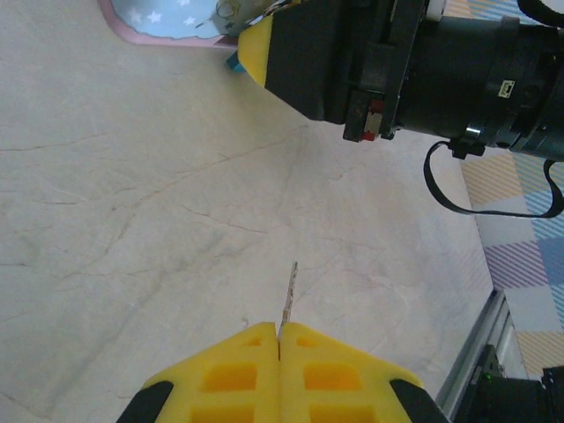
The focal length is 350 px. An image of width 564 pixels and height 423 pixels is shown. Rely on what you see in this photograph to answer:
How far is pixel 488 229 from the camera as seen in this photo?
27.19 inches

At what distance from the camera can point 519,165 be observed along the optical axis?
0.646m

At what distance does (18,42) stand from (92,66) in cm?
2.7

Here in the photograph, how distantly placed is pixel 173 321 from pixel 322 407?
0.377ft

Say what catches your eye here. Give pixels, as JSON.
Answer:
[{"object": "key", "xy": [288, 295]}]

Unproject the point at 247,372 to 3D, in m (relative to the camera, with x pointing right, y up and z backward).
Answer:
(-0.006, -0.033, -0.072)

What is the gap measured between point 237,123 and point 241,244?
0.077 metres

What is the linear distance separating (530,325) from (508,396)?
34.9 centimetres

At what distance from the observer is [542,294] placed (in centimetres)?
65.0

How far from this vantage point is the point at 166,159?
17.4 cm

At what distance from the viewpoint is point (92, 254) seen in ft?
0.456

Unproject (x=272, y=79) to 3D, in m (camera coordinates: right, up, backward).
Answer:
(-0.002, 0.071, -0.184)

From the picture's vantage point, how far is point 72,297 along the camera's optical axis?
130 mm

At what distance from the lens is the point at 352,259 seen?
0.284 meters

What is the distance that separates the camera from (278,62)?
0.179m

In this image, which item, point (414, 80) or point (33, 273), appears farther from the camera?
point (414, 80)

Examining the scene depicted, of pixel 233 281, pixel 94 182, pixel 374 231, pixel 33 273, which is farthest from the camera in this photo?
pixel 374 231

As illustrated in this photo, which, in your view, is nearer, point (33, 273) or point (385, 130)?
point (33, 273)
